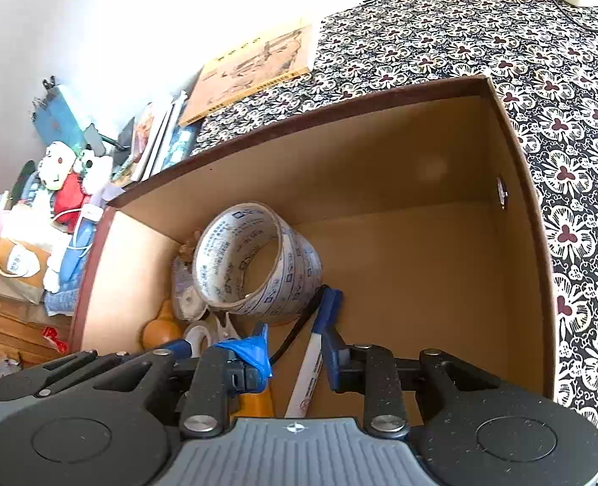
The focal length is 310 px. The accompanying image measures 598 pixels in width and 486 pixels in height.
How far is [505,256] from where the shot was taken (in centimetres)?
16.6

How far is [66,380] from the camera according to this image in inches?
4.99

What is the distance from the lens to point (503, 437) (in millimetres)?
44

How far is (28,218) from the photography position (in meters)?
0.603

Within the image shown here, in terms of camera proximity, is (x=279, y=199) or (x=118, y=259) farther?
(x=118, y=259)

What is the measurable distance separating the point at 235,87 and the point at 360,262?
1.170 feet

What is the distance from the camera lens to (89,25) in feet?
1.439

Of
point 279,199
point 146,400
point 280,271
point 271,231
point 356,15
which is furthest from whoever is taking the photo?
point 356,15

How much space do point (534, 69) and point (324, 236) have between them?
272mm

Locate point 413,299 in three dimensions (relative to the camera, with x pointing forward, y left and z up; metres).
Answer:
(0.203, -0.078, -0.038)

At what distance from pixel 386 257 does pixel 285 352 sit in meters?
0.104

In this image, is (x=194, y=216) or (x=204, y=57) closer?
(x=194, y=216)

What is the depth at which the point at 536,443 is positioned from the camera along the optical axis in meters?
0.039

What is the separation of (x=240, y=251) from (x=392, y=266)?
0.430ft

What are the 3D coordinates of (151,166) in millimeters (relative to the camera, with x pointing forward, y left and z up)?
(518, 265, 140)

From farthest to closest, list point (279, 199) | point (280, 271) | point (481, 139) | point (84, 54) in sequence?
point (84, 54)
point (279, 199)
point (280, 271)
point (481, 139)

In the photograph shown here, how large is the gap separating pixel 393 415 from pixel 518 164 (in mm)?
104

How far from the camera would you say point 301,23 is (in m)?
0.431

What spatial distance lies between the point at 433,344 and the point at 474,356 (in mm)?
28

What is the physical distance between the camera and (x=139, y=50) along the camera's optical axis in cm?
51.8

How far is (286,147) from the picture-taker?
0.625ft

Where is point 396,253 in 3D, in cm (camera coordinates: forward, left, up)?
(22.3, -7.0, -0.7)

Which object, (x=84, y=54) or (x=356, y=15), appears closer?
(x=356, y=15)
